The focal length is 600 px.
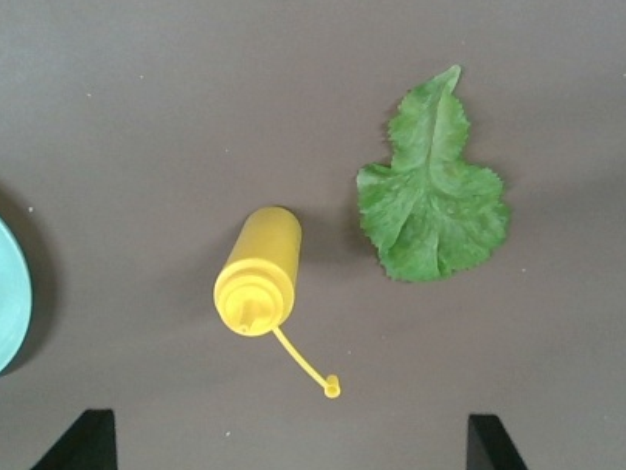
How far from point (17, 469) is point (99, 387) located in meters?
0.118

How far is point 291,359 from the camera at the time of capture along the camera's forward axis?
1.717ft

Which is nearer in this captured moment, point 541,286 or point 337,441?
point 541,286

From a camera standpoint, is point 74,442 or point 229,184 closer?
point 74,442

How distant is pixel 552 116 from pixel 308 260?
22.5cm

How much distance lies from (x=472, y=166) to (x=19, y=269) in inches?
14.24

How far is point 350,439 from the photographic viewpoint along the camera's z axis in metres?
0.547

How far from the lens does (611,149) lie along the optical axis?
18.19 inches

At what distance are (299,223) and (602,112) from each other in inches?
9.99

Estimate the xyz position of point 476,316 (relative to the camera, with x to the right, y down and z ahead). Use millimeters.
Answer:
(140, 69, 508)

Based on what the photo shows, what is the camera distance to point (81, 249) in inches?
19.51

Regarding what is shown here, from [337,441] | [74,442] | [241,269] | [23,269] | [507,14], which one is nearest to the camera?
[74,442]

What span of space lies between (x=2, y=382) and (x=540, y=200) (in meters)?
0.484

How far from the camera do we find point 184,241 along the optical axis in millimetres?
492

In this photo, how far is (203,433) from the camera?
0.547 meters

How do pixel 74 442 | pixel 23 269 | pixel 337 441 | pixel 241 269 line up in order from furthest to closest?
pixel 337 441, pixel 23 269, pixel 241 269, pixel 74 442

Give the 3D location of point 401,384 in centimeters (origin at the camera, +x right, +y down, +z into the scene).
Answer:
(7.8, 13.1, 52.9)

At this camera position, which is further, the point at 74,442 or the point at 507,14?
the point at 507,14

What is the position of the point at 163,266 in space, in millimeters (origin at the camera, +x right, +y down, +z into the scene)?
(-123, 26, 499)

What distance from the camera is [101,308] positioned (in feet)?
1.677

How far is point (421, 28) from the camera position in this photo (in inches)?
17.22

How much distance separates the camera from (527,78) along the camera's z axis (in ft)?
1.466

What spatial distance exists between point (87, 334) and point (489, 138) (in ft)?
1.218
